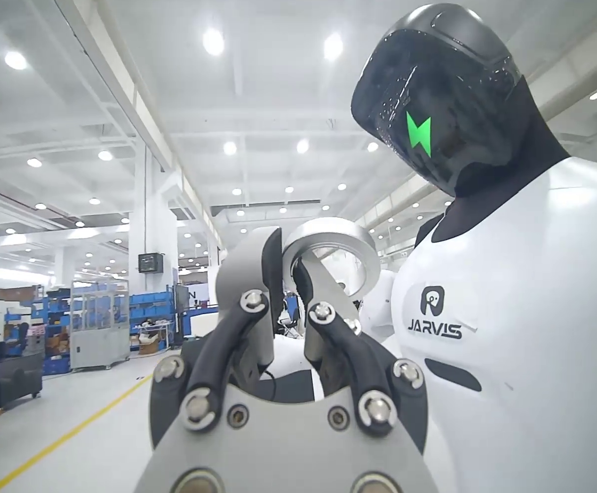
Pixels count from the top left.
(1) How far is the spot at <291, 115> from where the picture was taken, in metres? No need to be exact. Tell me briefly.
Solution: In this image, the depth of the spot at <291, 115> is roughly 5.3 metres.
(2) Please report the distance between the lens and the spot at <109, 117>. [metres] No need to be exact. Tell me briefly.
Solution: In this image, the depth of the spot at <109, 117> is roughly 4.4 metres.
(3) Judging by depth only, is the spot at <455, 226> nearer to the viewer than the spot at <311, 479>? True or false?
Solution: False.
